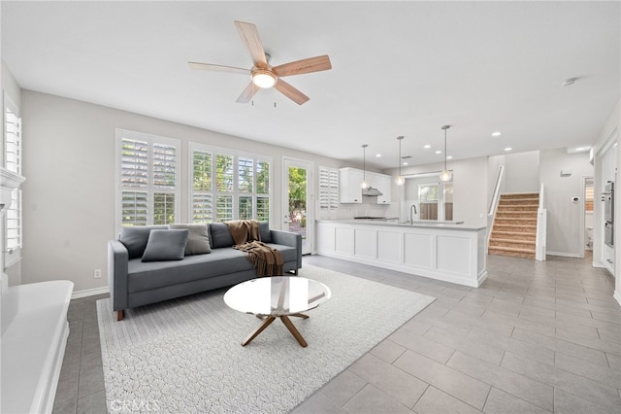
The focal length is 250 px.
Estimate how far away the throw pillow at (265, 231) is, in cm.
464.5
